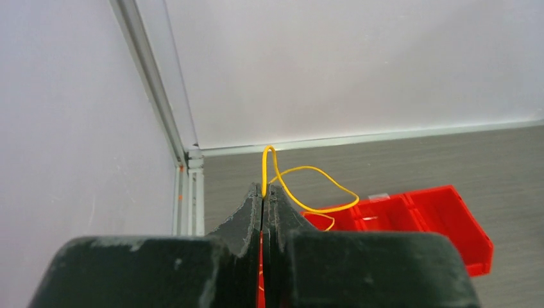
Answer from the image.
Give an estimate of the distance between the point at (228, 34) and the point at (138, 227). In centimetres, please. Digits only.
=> 36.2
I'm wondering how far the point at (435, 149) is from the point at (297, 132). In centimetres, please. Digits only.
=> 39.1
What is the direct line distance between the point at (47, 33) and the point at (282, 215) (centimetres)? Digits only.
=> 29.6
